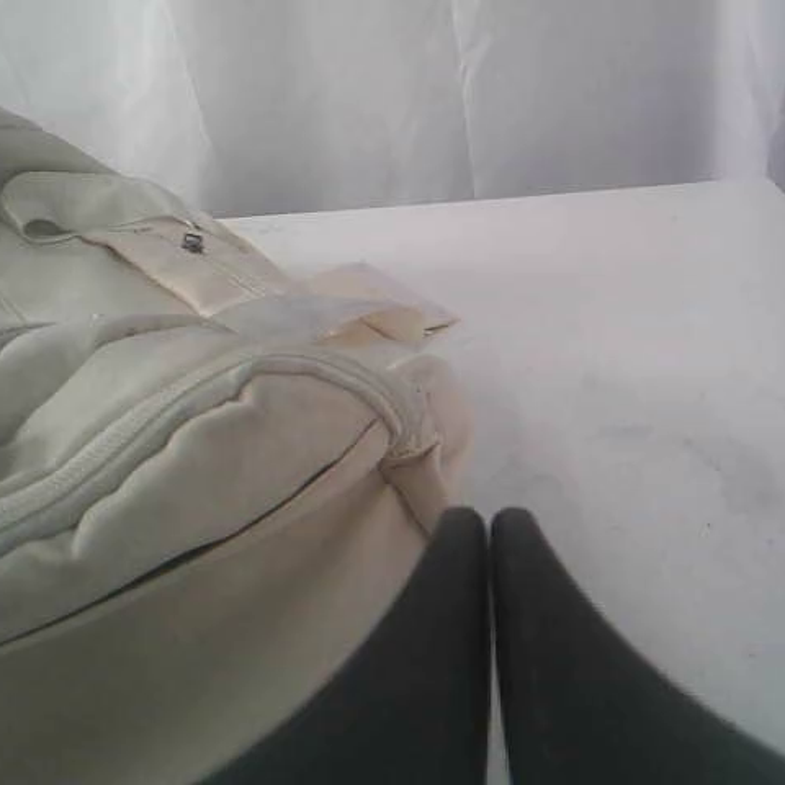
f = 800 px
Operator: Sideways, where's the bag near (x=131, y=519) compared to the fingertips? In cm, please.
Robot: Taken left-right from the claw, the bag is located 8.5 centimetres left.
Operator: how far in front of the tool tip is the bag, along the approach
In cm, please.
Robot: The axial distance from the jaws to the bag is 7.5 centimetres.
